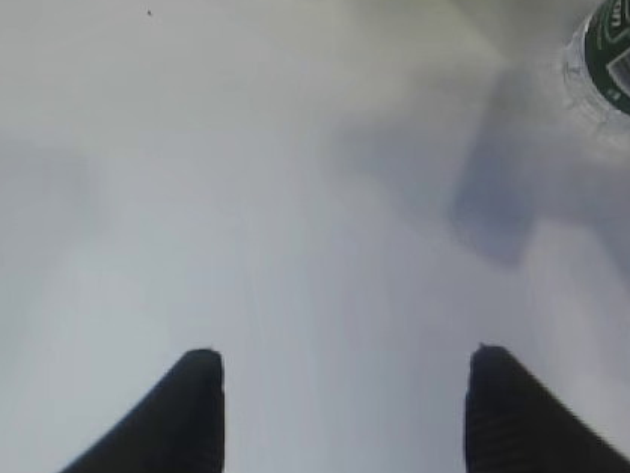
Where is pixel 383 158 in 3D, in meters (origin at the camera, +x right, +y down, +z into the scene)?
(0.031, -0.035, 0.328)

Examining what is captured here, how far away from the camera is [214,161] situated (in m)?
0.323

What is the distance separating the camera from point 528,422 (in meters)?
0.093

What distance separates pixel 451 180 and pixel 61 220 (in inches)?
6.66

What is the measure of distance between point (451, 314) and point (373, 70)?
0.115 metres

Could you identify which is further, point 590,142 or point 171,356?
point 590,142

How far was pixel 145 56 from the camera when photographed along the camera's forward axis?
0.328 meters

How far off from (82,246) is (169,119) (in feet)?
0.215

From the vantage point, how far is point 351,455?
311 millimetres

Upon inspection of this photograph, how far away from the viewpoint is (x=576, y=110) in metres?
0.334

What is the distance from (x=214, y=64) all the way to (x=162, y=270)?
9.4 centimetres

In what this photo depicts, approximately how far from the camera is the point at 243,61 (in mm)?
330

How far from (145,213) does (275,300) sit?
0.067m

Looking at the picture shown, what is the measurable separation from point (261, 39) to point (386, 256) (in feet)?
0.369

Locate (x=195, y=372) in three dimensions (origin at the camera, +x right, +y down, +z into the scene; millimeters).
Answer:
(-17, 20, 109)

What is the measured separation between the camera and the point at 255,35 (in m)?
0.332

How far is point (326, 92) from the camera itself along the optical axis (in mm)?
330

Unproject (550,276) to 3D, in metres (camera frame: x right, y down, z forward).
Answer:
(0.104, 0.017, 0.326)

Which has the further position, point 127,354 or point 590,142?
point 590,142

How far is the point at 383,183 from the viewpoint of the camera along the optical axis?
1.071ft
